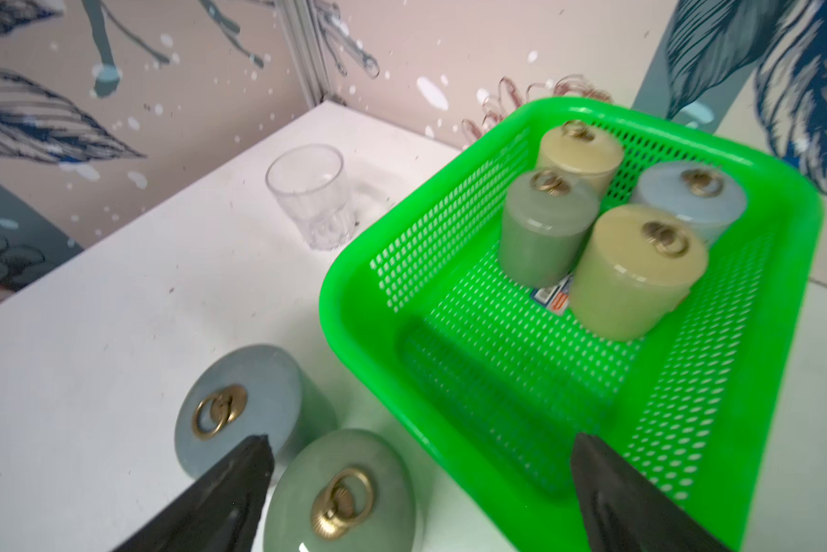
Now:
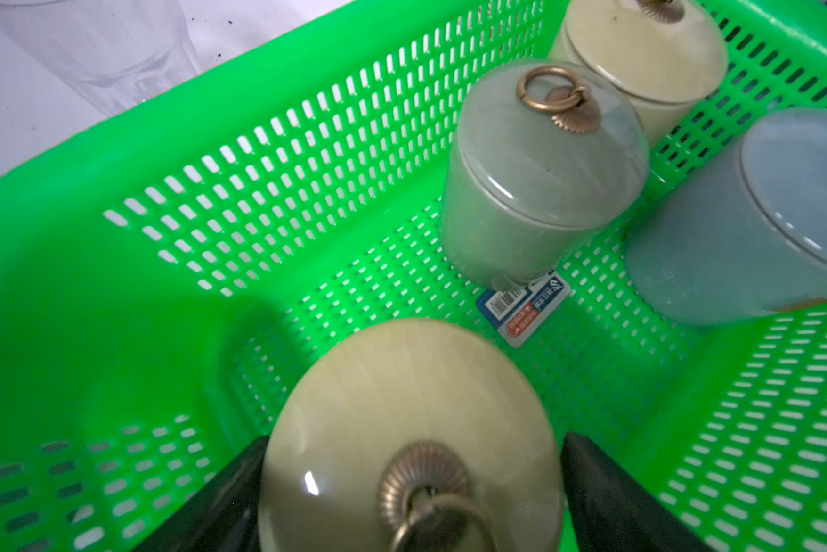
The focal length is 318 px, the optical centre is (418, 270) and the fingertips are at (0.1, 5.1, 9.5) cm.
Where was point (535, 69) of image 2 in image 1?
[535, 174]
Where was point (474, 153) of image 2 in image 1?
[519, 212]
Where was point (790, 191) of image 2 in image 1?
[661, 196]
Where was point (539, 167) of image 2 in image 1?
[550, 212]
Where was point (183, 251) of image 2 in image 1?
[386, 282]
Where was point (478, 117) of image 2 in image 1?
[516, 197]
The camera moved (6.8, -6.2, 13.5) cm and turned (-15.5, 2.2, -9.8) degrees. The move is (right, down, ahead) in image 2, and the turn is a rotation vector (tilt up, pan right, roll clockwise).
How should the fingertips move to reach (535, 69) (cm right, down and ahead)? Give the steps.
Match in image 1: (535, 174)
Lens distortion: small, but non-square pixels can throw off triangulation
Depth by eye ≈ 12.6 cm
Right of the camera ≈ 4.7 cm
Down from the camera ≈ -7.4 cm
From the fingertips = (right, down, depth) - fingertips = (4.7, -7.4, 12.6) - (0.1, 5.1, 9.5) = (4.6, -12.5, 3.1) cm
Is that point where the fingertips would close? no
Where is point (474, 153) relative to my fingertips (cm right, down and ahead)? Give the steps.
Match in image 1: (519, 212)
Lens distortion: small
Corrected for the turn = (519, 212) rotated by (15.5, -2.2, 9.8) degrees = (530, 137)
Disparity in x = 530 - 474 = 56 px
Pixels from centre = 530 - 418 = 112 px
Depth = (focal length × move right - pixels from centre × move ahead) / disparity = (318 × 6.8 - 112 × 13.5) / 56 = (2162.4 - 1512) / 56 = 650.4 / 56 = 11.6 cm
Right of the camera ≈ 2.0 cm
Down from the camera ≈ -4.0 cm
From the fingertips = (right, down, depth) - fingertips = (2.0, -4.0, 11.6) - (0.1, 5.1, 9.5) = (1.9, -9.1, 2.1) cm
Is that point where the fingertips would close? no
